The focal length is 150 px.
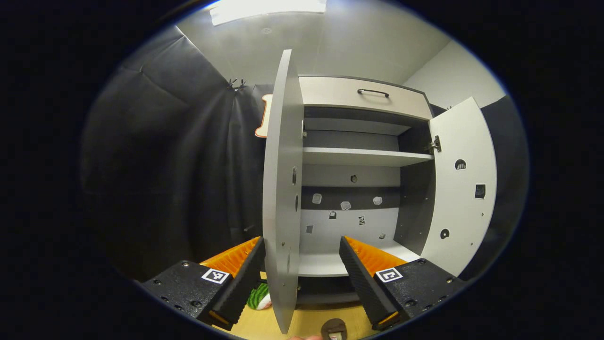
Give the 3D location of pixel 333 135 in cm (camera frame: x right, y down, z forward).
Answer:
(14.1, -19.1, 64.6)

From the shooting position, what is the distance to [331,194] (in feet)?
2.095

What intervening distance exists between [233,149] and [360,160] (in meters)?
0.595

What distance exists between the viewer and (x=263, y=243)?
5.55 inches

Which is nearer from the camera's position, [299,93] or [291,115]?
[291,115]

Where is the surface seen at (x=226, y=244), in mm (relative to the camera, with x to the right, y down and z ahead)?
(-379, 405, 612)

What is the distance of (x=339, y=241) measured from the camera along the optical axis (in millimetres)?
621

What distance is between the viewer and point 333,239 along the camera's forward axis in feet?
2.045

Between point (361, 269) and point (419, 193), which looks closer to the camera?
point (361, 269)

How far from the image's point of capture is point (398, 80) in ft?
4.352

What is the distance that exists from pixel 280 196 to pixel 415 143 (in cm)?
60.2

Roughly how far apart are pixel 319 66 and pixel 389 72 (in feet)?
2.971

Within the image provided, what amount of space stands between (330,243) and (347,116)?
0.609 metres

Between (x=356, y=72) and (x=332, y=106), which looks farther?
(x=356, y=72)

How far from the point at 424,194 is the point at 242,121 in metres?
0.935

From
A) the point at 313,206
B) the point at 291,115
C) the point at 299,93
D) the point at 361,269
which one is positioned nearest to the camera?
the point at 361,269

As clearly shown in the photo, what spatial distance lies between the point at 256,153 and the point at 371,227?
0.692 m

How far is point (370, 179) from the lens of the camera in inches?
24.88

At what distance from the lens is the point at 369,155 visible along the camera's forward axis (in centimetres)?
41.7

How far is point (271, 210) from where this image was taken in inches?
5.79

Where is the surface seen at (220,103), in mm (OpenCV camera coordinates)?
(-414, -406, 612)

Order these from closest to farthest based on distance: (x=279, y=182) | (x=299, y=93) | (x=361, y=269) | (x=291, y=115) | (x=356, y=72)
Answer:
(x=361, y=269) < (x=279, y=182) < (x=291, y=115) < (x=299, y=93) < (x=356, y=72)

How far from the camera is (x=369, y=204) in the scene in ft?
2.050
